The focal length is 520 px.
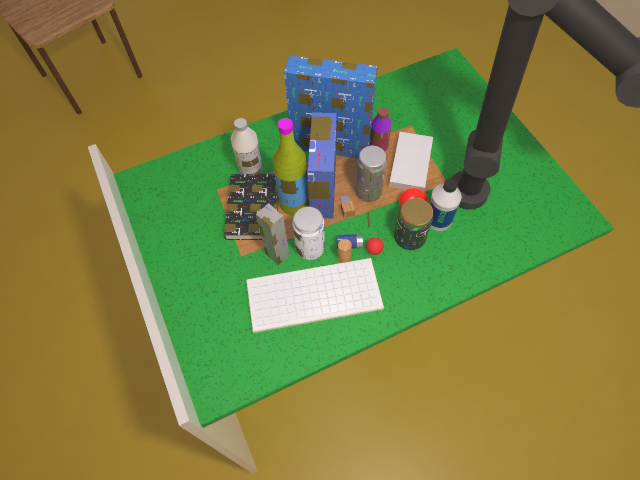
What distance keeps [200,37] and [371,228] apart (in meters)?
2.21

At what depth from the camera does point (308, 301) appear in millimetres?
1192

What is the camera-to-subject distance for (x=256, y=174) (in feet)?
4.44

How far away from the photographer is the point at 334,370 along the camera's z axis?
2057 mm

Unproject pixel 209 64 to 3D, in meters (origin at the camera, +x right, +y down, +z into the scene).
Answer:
(-0.616, -0.978, 2.892)

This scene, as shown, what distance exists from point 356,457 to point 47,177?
1942mm

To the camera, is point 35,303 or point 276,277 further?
point 35,303

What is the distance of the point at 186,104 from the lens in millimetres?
2752

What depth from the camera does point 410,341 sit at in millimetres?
2108

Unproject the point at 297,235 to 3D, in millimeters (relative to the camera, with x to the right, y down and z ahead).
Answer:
(-51, -10, 1168)

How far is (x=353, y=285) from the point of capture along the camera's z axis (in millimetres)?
1209

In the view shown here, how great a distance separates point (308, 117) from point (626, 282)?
1693mm

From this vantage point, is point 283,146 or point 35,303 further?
point 35,303

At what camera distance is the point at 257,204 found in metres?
1.31

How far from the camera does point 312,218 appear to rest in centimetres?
115.3

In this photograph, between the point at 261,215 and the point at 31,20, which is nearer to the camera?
the point at 261,215

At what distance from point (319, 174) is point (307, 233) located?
0.437ft
